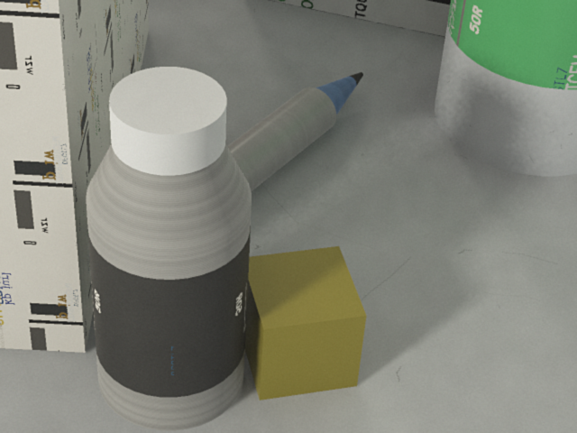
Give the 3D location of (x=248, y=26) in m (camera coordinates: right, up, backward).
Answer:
(-0.018, 0.083, -0.541)

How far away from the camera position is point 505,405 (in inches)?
15.11

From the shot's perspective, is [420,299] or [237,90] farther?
[237,90]

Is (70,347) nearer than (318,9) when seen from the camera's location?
Yes

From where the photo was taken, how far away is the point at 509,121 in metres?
0.460

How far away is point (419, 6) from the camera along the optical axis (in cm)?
53.7

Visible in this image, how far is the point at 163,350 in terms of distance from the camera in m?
0.346

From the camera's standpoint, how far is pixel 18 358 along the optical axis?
1.272ft

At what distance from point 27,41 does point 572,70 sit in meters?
0.209

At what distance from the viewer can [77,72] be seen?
34.3cm

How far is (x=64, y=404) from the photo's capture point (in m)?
0.375

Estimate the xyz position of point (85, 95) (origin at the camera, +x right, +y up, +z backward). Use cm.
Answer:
(-5.9, 3.5, -36.1)

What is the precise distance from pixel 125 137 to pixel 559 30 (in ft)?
0.607

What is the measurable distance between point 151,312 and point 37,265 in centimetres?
4.8

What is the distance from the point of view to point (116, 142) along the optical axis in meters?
0.317

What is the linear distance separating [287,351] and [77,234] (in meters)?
0.070

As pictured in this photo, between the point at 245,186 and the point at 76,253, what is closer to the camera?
the point at 245,186
